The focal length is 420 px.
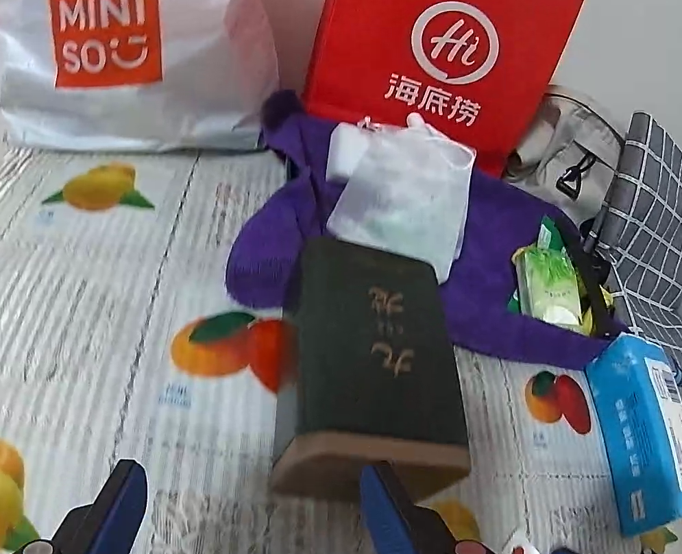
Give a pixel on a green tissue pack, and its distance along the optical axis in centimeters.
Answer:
(552, 289), 32.2 centimeters

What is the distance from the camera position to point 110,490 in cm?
7.9

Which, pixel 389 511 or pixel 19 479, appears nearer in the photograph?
pixel 389 511

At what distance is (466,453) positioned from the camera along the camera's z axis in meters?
0.163

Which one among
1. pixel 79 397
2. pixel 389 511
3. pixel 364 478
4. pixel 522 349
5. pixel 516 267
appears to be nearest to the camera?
pixel 389 511

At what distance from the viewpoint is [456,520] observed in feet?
0.667

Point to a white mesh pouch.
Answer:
(402, 197)

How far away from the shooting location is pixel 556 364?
0.317m

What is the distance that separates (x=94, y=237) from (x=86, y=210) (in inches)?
1.22

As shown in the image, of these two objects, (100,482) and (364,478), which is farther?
(100,482)

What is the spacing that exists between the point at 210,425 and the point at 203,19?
0.256 metres

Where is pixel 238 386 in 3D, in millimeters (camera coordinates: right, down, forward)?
(-54, 58, 214)

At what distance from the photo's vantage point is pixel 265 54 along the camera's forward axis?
326 millimetres

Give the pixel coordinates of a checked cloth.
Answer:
(662, 207)

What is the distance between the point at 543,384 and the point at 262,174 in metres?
0.287

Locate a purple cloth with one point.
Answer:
(501, 289)

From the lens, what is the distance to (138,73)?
25.3 cm

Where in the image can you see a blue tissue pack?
(648, 426)

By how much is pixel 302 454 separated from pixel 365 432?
0.026 m

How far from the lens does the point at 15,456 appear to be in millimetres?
143

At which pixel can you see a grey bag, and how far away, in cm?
[569, 152], 44.2 cm

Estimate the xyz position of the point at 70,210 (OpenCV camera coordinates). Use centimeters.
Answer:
(-19.1, -5.8, 25.9)

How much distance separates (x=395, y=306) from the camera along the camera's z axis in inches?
8.02
